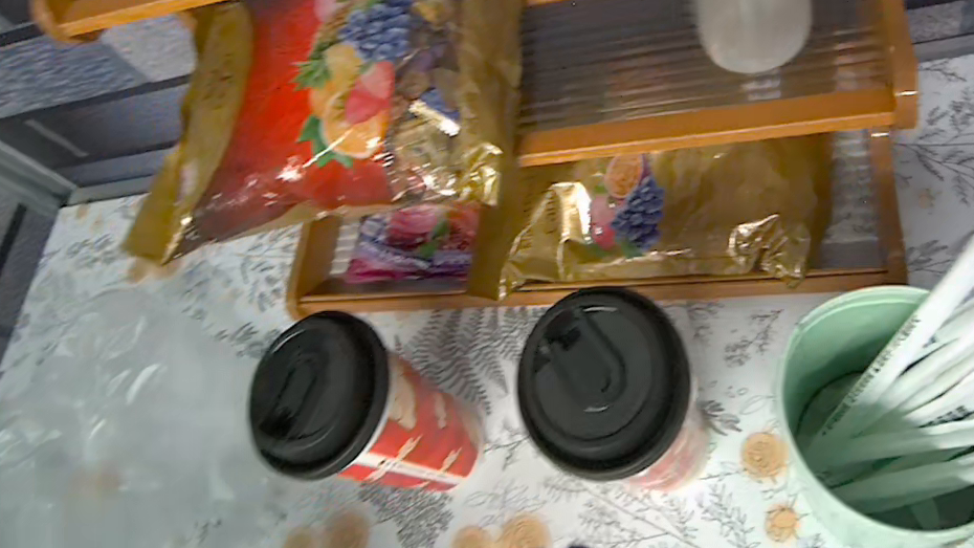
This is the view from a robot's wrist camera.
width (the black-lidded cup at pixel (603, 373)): 8.4 centimeters.
